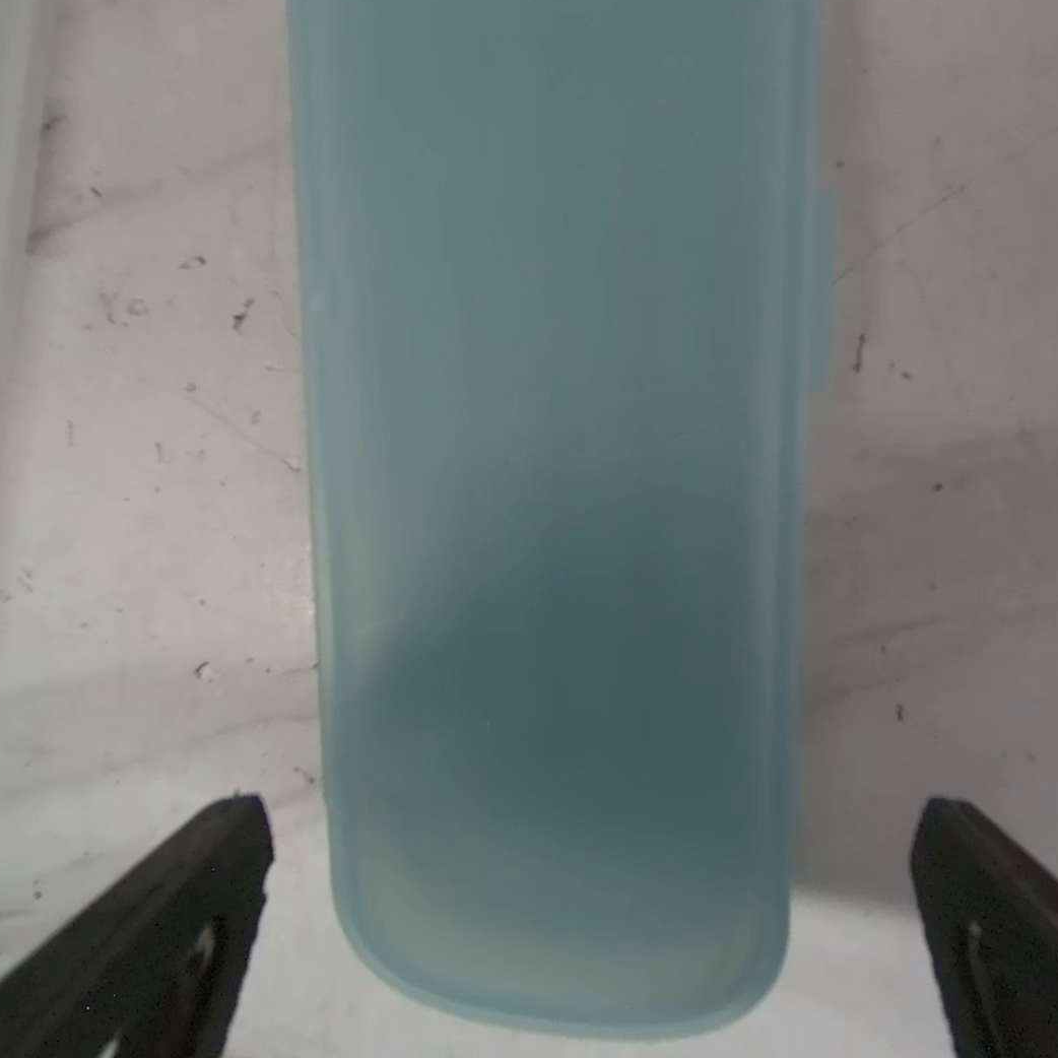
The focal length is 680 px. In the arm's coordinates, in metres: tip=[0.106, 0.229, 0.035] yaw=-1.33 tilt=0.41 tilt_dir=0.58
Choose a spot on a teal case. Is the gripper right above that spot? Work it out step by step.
Teal case: at (567, 226)
Where the gripper would land: (621, 748)
Error right in the image ≈ -0.008 m
Error up in the image ≈ 0.081 m
Image right, in the arm's axes = (cos(yaw), sin(yaw)) = (cos(-1.33), sin(-1.33)) = (0.238, -0.971)
Image up, in the arm's axes = (-sin(yaw), cos(yaw)) = (0.971, 0.238)
Move = error right × image right + error up × image up = -0.008 × (0.238, -0.971) + 0.081 × (0.971, 0.238) = (0.077, 0.027) m
Goal = tip + move = (0.106, 0.229) + (0.077, 0.027) = (0.183, 0.256) m
Length of the move = √(0.077² + 0.027²) = 0.082 m
Lined up (within 0.02 m)? 0.082 ≥ 0.02, so no
